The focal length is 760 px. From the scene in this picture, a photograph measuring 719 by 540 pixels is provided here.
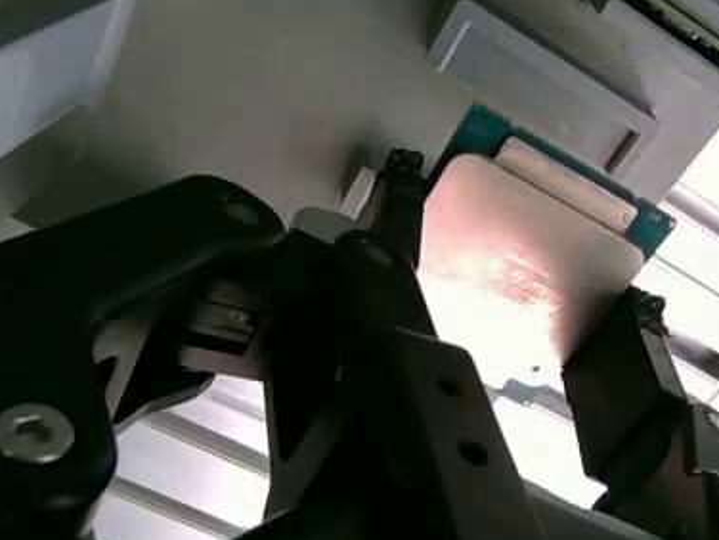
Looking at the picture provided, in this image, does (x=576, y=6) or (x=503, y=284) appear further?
(x=576, y=6)

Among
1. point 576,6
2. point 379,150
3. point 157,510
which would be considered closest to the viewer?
point 576,6

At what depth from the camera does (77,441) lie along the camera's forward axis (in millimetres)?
69

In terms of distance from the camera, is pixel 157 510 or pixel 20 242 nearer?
pixel 20 242

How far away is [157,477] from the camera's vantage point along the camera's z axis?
0.286 m

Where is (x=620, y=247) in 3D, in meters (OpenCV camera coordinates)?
(0.048, -0.004, 0.136)

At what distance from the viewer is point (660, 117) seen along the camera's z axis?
0.188 meters

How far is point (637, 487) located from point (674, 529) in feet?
0.078

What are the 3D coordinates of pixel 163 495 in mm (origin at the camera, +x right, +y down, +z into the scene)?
(-73, 85, 290)

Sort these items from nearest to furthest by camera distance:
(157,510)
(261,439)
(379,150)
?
(379,150), (261,439), (157,510)

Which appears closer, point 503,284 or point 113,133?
point 503,284

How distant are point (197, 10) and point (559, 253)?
11.2cm

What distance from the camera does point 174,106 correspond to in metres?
0.207

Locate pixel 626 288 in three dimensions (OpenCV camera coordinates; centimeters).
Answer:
(5.1, 0.3, 14.0)

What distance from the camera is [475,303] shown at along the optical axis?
0.477 ft

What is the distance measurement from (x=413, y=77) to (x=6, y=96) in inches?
3.56

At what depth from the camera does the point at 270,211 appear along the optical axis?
0.113 m

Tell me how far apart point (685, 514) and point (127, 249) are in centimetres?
7.7

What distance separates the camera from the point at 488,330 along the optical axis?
14.8 cm

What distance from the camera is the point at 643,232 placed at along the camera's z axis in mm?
136

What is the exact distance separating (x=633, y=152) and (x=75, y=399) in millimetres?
150

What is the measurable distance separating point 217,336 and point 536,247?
0.062m

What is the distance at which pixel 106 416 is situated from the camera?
7.3 centimetres
